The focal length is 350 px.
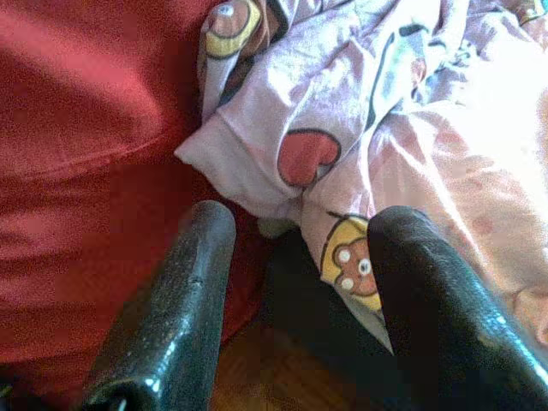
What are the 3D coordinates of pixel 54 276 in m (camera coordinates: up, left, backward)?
(-0.057, 0.181, -0.281)

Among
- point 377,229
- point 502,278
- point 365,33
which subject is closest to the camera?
point 377,229

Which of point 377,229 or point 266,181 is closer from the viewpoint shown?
point 377,229

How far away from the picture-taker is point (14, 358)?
0.311 metres

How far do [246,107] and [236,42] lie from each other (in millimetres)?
48

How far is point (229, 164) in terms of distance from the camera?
0.285 m

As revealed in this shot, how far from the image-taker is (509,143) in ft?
0.965

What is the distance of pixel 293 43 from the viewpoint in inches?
10.97

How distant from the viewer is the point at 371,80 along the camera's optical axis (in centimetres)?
28.6

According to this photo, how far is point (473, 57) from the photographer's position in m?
0.385

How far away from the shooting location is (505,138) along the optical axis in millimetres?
298

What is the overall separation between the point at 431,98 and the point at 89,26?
28.5cm

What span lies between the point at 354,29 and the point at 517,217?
201 millimetres

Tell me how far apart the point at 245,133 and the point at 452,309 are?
22.9cm

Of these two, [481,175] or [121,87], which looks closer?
[121,87]

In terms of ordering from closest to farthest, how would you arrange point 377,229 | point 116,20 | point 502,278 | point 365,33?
point 377,229, point 116,20, point 502,278, point 365,33

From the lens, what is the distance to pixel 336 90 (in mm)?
276

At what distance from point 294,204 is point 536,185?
198mm

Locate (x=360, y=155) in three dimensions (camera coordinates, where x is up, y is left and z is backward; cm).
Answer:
(4.3, -7.2, -29.3)

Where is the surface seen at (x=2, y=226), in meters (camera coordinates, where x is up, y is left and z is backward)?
(-0.014, 0.182, -0.229)

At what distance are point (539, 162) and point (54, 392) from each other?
0.521 meters

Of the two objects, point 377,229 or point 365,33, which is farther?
point 365,33

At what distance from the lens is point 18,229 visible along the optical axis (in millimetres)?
238
